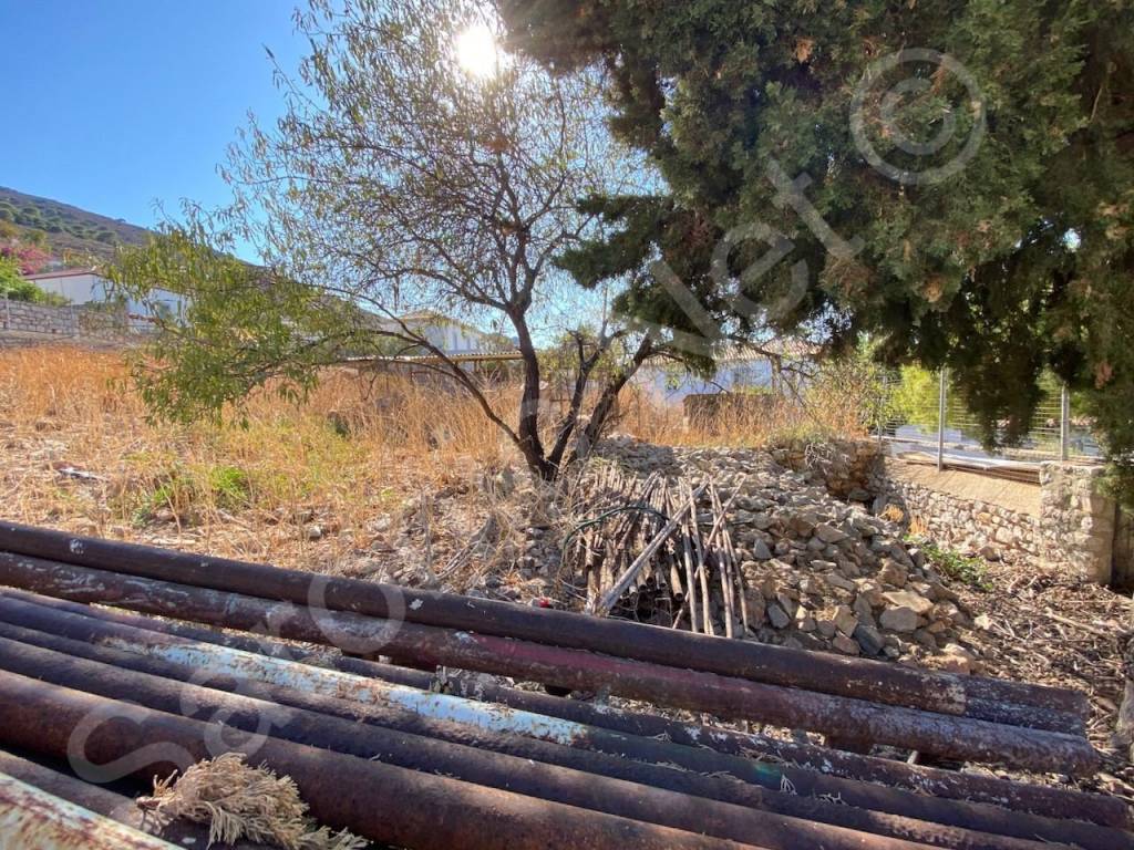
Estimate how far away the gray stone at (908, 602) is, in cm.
310.7
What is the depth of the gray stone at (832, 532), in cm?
363.0
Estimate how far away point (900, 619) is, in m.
2.998
